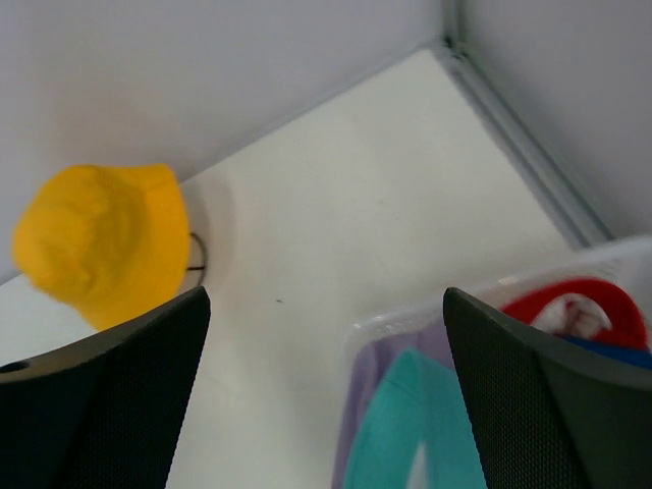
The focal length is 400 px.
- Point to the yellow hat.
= (103, 239)
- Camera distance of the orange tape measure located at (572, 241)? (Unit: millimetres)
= Can't see any orange tape measure.
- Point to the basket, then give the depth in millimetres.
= (428, 311), 506 mm
